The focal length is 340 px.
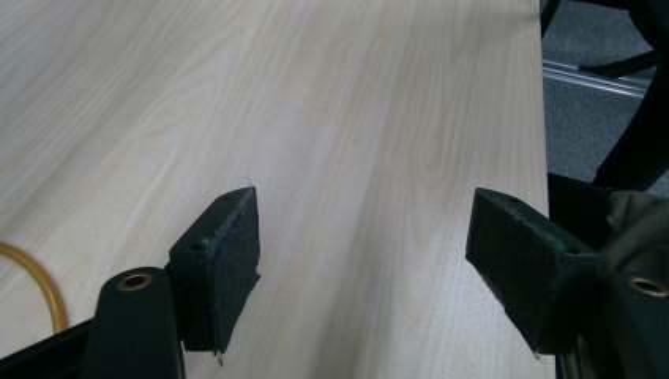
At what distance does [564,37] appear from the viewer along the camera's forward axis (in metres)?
1.36

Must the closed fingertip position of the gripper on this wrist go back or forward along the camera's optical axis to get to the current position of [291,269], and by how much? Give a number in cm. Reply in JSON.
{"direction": "forward", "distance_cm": 6.5}

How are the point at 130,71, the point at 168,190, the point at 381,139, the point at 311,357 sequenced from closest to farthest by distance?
the point at 311,357 < the point at 168,190 < the point at 381,139 < the point at 130,71

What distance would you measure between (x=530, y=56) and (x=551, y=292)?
261 mm

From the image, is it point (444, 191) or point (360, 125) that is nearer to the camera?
point (444, 191)

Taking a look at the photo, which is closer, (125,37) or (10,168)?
(10,168)

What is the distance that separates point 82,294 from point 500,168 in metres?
0.24

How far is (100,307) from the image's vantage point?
0.199 ft

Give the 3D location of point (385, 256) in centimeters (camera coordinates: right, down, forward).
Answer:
(2.7, 3.6, 18.4)

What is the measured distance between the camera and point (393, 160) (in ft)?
0.71

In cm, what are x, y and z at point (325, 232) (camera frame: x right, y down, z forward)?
(-0.5, 2.4, 19.0)

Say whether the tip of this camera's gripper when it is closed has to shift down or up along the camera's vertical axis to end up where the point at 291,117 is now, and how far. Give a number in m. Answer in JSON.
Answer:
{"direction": "up", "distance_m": 0.056}

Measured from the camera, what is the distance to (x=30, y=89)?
23.7 centimetres

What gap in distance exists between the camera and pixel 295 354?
0.16m

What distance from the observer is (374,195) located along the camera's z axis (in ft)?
0.66

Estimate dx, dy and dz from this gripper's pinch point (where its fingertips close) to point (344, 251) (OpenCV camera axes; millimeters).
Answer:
(-4, 26, 71)

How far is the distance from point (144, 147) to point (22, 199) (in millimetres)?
70

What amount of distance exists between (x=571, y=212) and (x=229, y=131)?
1.227 ft

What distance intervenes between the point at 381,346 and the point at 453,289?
0.156 feet

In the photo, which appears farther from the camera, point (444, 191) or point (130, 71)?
point (130, 71)

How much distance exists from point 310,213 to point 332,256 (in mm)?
28

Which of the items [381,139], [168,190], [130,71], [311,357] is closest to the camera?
[311,357]

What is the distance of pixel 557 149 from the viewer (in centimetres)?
106.4

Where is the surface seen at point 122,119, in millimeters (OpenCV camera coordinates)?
(-141, -47, 226)

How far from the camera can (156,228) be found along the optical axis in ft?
0.62

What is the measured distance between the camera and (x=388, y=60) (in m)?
0.26

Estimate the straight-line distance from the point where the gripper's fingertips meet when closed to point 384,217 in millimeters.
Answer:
84
